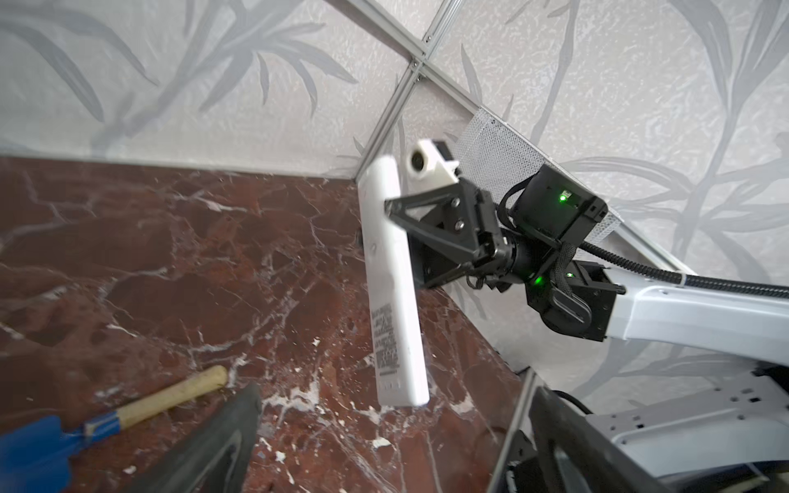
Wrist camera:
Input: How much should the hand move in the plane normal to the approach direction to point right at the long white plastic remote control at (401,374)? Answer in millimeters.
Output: 7 millimeters right, 64 millimeters down.
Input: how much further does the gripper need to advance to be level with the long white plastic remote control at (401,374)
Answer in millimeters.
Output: About 66 millimeters.
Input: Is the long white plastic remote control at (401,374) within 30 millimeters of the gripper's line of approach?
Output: Nope.
